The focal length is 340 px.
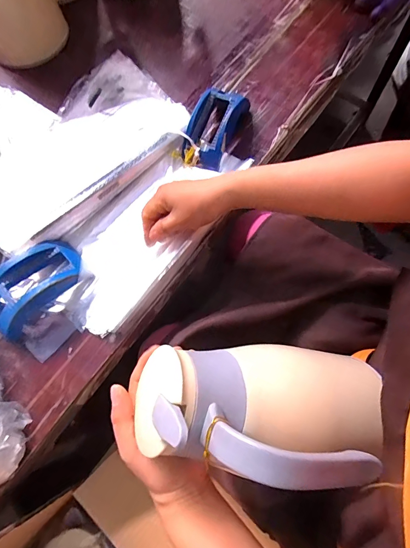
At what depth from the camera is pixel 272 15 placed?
0.581 meters

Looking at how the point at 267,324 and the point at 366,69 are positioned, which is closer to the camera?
the point at 267,324

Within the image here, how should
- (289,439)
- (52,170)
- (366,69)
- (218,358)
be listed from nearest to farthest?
(289,439), (218,358), (52,170), (366,69)

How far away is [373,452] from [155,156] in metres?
0.434

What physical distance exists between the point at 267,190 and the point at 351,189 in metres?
0.086

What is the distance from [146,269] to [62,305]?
0.116 metres

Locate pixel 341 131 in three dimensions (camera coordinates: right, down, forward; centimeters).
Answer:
(51.6, -53.6, 125.6)

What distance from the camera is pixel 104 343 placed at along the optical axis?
0.428m

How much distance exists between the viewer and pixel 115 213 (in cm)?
49.0

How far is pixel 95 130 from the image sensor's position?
521 millimetres

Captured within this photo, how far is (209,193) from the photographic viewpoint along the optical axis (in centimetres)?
38.4

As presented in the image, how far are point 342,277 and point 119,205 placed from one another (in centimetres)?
33.1

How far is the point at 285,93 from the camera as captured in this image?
525 mm

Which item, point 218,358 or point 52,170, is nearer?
point 218,358

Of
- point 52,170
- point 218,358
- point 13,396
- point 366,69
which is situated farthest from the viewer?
point 366,69

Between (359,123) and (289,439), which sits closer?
(289,439)

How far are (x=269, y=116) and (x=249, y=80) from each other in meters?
0.079

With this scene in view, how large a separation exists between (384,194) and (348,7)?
459mm

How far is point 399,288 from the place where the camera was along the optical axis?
0.381 metres

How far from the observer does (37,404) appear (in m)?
0.413

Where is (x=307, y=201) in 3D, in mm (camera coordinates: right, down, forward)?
(111, -78, 361)

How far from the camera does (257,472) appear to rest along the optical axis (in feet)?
0.730

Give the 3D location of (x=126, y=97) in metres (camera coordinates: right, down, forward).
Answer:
(-0.117, -0.265, 0.518)
